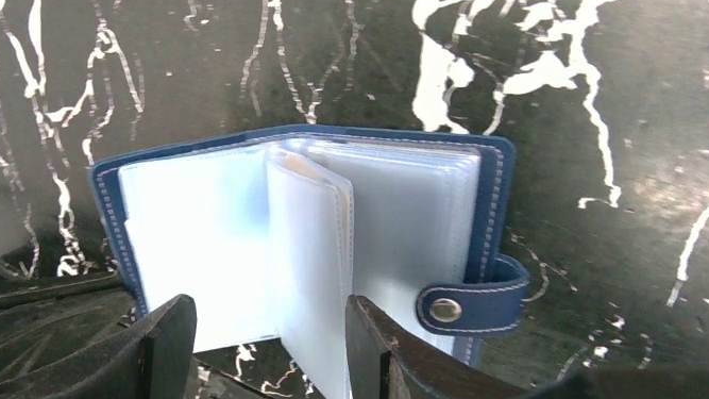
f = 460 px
Q1. Is the horizontal gap from the holder at <201, 225> to the left edge bigger than half the image width?
A1. No.

Q2. In a selfie-style mirrored version of this photo, is the holder at <201, 225> on the right side?
A2. Yes.

Q3. If the camera were rotated 180 degrees about its viewing axis, would the snap strap at <471, 304> appear to the right of the gripper?
A3. No.

